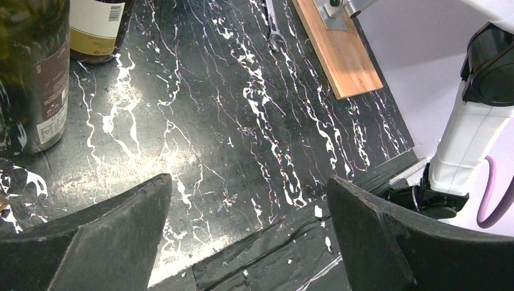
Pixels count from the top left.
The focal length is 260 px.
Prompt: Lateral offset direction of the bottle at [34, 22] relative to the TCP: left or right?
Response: Looks like left.

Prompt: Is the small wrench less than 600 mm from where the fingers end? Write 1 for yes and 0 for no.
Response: 1

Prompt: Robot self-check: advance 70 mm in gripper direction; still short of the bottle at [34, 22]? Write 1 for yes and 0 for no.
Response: 0

